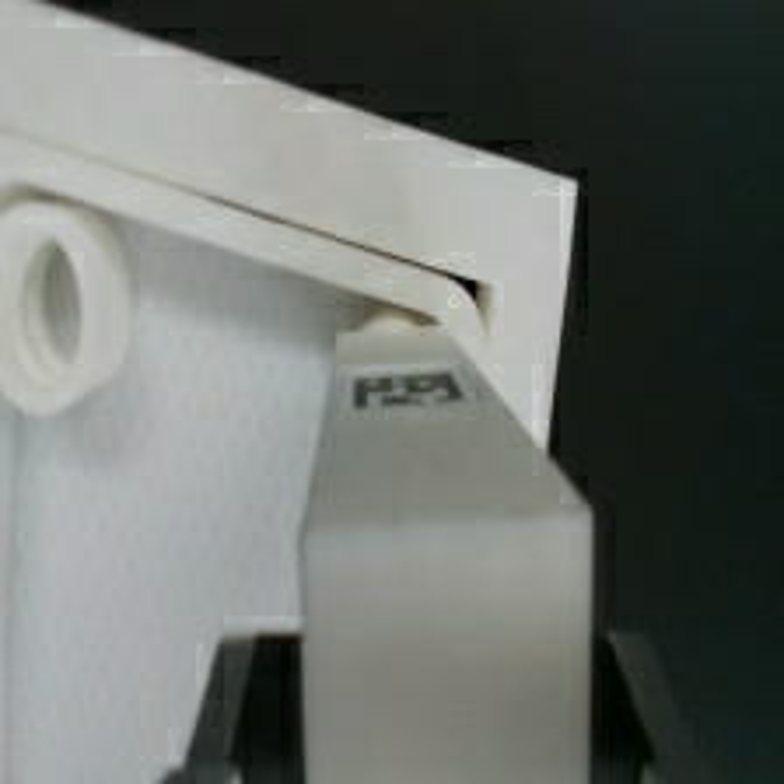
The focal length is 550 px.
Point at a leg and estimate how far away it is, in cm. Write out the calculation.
Pixel: (439, 544)
Endpoints: (302, 551), (589, 551)
Apparent span = 589 - 302 = 287 px
Actual span ≈ 3.4 cm
Distance = focal length * actual span / apparent span = 550 * 3.4 / 287 = 6.5 cm
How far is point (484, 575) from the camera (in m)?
0.07
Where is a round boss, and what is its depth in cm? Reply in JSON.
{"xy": [43, 299], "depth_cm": 17.2}
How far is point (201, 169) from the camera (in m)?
0.16
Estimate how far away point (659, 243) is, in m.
0.19
